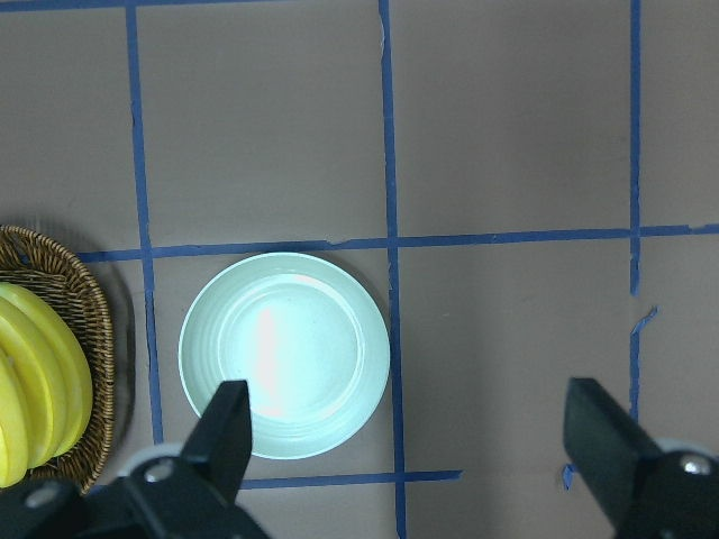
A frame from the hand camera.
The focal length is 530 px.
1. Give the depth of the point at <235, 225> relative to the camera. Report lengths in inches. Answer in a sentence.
Along the camera's viewing axis, the point at <235, 225> is 20.0 in out.
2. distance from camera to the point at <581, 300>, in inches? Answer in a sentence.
The z-distance from the camera to the point at <581, 300> is 20.5 in.
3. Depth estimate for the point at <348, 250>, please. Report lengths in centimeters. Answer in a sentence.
The distance between the lens and the point at <348, 250> is 51.2 cm.
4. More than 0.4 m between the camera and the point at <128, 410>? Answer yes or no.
Yes.
